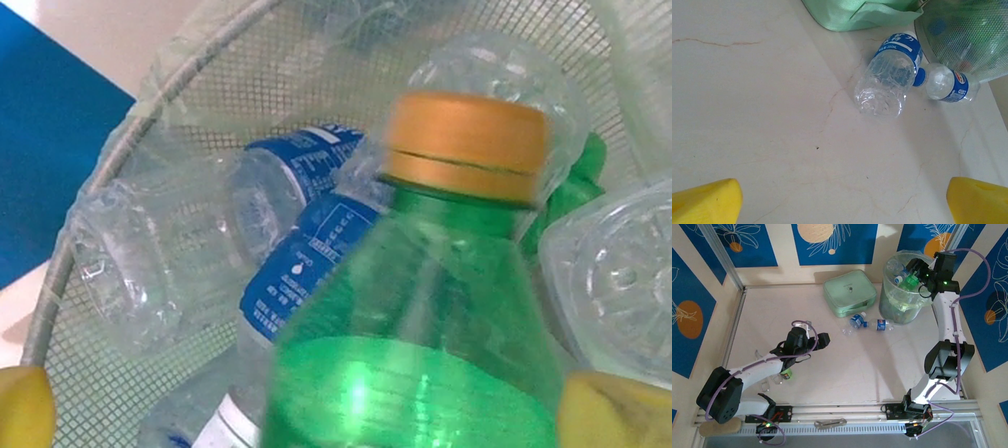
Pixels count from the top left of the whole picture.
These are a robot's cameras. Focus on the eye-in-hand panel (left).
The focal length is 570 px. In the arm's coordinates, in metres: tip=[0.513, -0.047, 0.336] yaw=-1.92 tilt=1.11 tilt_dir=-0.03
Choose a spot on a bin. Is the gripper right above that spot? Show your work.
Bin: pixel (151, 115)
Where the gripper would land: (365, 417)
Error right in the picture ≈ -0.096 m
Error up in the picture ≈ 0.126 m
Picture right, in the arm's axes = (cos(yaw), sin(yaw)) = (cos(-1.92), sin(-1.92)) = (-0.342, -0.940)
Picture up, in the arm's axes = (-sin(yaw), cos(yaw)) = (0.940, -0.342)
Move = error right × picture right + error up × picture up = -0.096 × (-0.342, -0.940) + 0.126 × (0.940, -0.342) = (0.151, 0.047) m
Goal = tip + move = (0.513, -0.047) + (0.151, 0.047) = (0.664, 0.000) m
Length of the move = √(0.151² + 0.047²) = 0.158 m
Lined up (within 0.02 m)? 0.158 ≥ 0.02, so no
